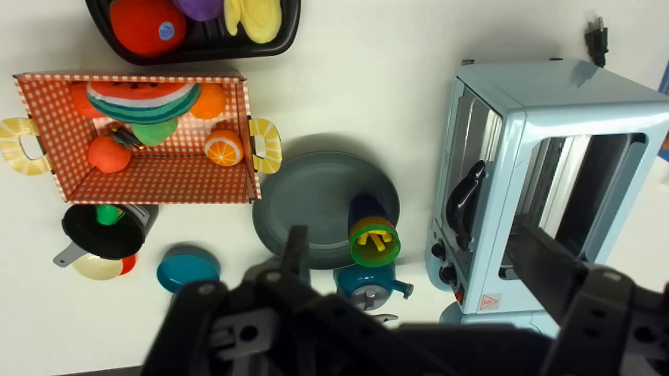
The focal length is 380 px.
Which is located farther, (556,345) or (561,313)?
(561,313)

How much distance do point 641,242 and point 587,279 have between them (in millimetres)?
823

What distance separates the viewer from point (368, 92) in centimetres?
57.8

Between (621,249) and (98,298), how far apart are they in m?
1.046

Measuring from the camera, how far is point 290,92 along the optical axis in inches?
22.46

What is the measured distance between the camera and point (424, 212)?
706mm

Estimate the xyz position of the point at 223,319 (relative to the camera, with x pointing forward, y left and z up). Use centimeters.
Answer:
(10.6, 3.1, -3.6)

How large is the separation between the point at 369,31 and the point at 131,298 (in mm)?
686

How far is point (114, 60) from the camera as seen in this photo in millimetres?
530

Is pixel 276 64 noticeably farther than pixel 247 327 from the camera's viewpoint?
Yes

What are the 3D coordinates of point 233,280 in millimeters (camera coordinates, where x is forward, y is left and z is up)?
(768, 206, -183)

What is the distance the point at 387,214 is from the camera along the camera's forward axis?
0.619 meters

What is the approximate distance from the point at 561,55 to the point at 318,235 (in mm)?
481

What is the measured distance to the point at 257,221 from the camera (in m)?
0.638

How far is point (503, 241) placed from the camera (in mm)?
472

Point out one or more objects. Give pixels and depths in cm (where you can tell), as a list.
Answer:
- teal kettle (365, 282): 68.3 cm
- red plush (147, 25): 44.4 cm
- orange slice toy (224, 148): 55.7 cm
- grey plate (313, 193): 65.5 cm
- purple plush (199, 6)
- watermelon slice (144, 107): 46.8 cm

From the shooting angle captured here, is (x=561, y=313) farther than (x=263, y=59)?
No

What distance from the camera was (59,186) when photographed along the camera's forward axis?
51.9 cm
